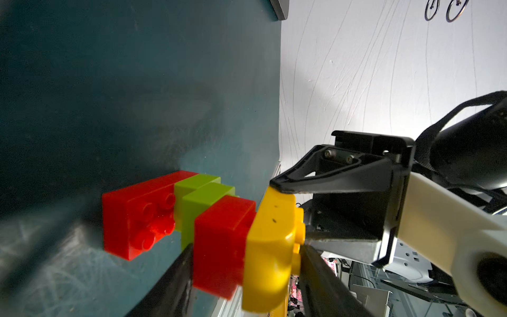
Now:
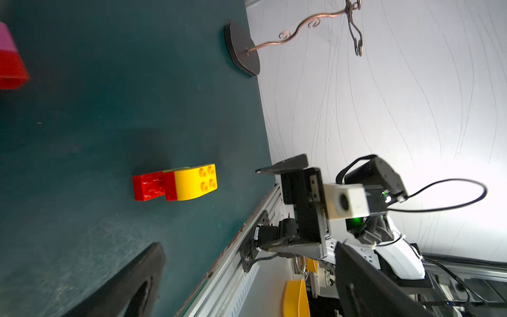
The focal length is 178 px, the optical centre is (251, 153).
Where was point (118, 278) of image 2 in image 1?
on the gripper
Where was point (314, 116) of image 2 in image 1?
[341, 89]
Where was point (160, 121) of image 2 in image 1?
[165, 68]
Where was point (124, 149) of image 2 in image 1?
[75, 142]
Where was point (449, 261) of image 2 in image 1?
hidden
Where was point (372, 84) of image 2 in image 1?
[423, 63]
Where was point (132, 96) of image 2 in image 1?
out of view
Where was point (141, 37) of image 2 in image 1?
out of view
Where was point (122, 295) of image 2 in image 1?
on the gripper
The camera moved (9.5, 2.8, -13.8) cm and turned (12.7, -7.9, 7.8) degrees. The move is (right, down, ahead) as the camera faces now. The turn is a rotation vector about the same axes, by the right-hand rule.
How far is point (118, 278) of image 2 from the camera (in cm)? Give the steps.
Match in image 1: it moves with the camera, so can't triangulate
Depth ≈ 6.8 cm
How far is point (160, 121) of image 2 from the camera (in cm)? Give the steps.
Match in image 1: (165, 68)
Lens distortion: small, but non-square pixels can throw off triangulation
Depth ≈ 27.7 cm
